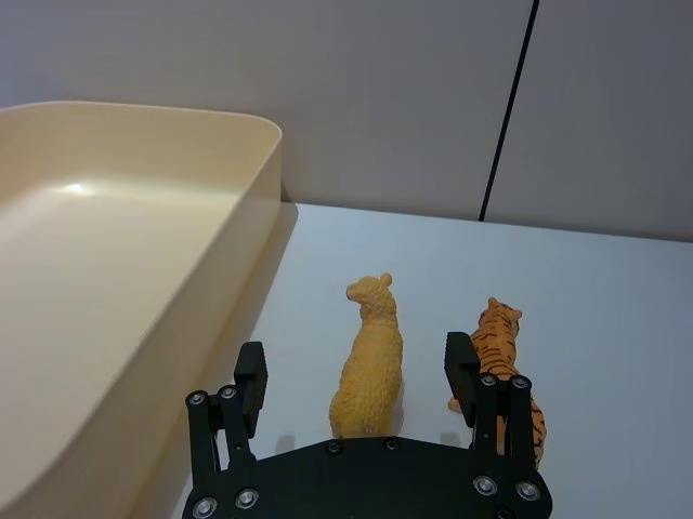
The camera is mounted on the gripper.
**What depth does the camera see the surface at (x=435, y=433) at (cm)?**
23.2 cm

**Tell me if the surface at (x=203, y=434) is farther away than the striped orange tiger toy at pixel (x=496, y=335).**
No

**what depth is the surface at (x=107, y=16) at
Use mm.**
346 mm

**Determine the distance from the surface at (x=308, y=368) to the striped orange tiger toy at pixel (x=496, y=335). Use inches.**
4.5 in

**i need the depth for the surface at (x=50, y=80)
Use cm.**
38.2 cm

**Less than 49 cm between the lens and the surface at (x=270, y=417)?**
Yes

